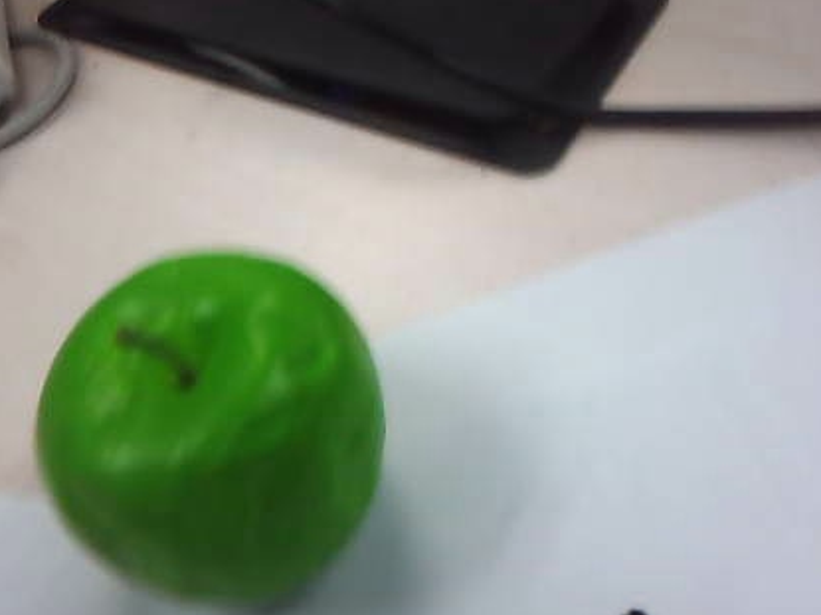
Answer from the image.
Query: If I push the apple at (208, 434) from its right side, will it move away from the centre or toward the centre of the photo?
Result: Away from the centre
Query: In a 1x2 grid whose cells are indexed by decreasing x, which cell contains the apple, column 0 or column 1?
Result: Column 1
